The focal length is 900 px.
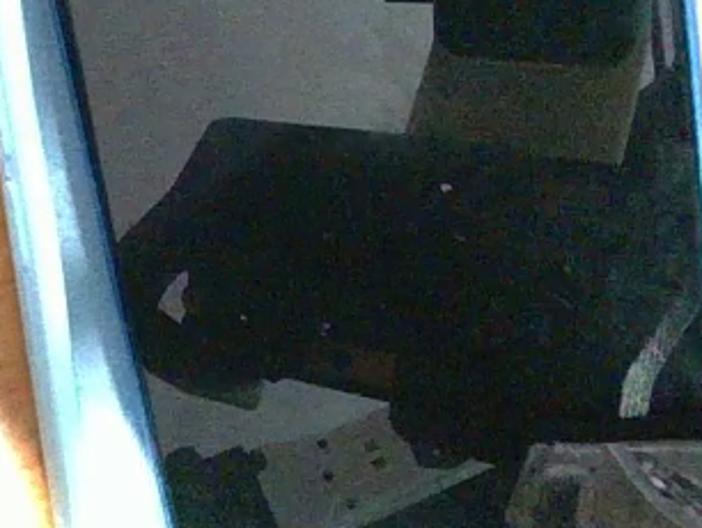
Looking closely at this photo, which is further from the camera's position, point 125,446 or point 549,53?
point 125,446

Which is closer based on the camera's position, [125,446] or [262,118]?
[262,118]

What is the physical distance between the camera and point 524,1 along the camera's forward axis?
3.88 inches

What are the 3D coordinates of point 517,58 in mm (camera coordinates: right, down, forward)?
(18, -23, 100)

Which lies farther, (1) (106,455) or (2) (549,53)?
(1) (106,455)

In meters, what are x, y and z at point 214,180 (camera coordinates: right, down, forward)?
(-0.017, -0.010, 0.108)

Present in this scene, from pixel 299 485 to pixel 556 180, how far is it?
51 mm

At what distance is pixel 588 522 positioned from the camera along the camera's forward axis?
0.104m

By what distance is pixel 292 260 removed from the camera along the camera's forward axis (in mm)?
111

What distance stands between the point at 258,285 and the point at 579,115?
0.140 ft

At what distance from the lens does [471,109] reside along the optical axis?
0.337 ft

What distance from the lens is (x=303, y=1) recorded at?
0.334 ft

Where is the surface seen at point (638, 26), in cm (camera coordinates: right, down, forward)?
(3.0, -2.5, 9.8)

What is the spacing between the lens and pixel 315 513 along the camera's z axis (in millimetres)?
120

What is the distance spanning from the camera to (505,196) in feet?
0.345

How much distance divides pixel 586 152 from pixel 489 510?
0.046 m

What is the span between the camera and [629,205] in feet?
0.339

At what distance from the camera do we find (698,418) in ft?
0.361

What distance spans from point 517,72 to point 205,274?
44 mm
